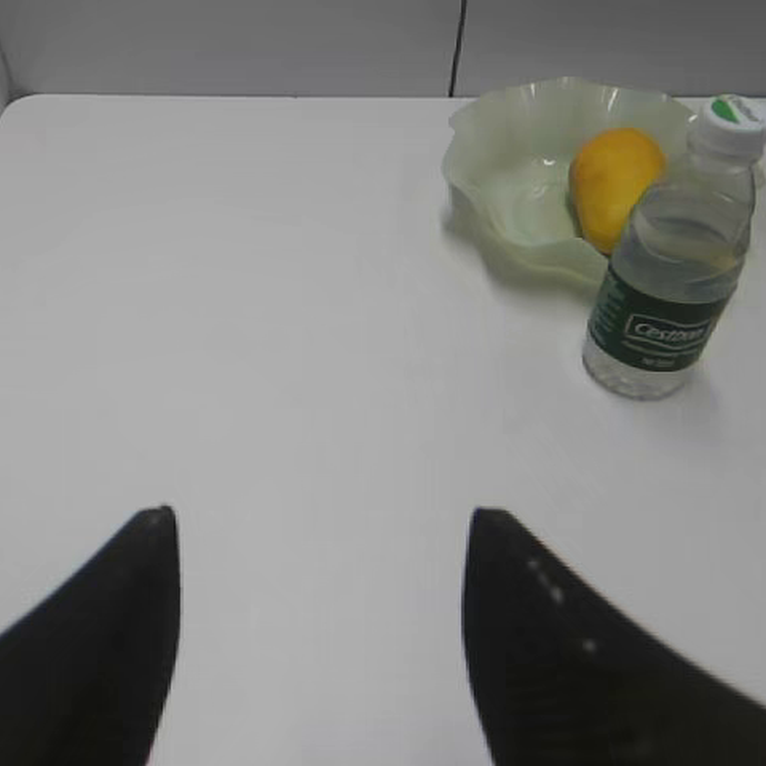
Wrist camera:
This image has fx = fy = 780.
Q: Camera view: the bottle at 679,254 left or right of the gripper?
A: Pretty sure it's right.
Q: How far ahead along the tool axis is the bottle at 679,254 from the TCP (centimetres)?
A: 28.7 centimetres in the pointing direction.
